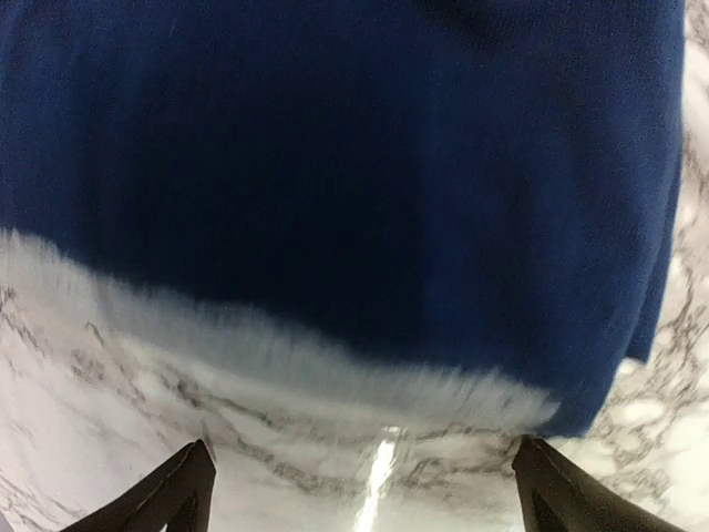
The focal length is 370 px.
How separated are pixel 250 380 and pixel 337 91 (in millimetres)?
71

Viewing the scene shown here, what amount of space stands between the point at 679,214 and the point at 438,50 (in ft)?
0.245

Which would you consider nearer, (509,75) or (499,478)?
(509,75)

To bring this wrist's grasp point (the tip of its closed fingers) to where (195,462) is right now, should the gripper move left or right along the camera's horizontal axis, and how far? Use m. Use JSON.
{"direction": "left", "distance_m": 0.045}

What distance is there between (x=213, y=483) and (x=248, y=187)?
0.085 m

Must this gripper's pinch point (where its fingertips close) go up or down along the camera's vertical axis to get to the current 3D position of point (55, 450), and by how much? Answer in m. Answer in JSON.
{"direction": "down", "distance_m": 0.019}

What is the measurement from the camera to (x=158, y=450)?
98 mm

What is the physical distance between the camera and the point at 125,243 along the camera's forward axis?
0.263ft

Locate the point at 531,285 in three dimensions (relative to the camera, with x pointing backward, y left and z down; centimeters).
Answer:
(-8.0, -3.9, 0.3)

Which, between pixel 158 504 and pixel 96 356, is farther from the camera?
pixel 96 356

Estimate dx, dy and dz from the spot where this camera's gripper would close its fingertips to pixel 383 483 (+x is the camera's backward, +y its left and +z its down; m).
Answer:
(-0.004, -0.006, 0.008)

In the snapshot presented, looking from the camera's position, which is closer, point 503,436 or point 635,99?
point 635,99

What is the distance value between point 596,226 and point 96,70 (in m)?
0.130

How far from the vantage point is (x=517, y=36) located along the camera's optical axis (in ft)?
0.220

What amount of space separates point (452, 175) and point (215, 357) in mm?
71

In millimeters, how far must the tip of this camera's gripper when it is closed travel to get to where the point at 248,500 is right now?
44

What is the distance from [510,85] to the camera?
0.071 metres

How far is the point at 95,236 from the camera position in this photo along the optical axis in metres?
0.080

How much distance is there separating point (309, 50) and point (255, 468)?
0.363ft

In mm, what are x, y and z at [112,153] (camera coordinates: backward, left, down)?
(-75, 61, -30)

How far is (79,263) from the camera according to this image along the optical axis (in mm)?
82

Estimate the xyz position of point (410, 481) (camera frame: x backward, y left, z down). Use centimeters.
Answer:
(-9.7, -1.4, 6.0)

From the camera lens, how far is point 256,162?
0.076 metres

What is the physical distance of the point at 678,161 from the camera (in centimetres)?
6.9

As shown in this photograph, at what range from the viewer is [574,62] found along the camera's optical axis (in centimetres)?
6.7
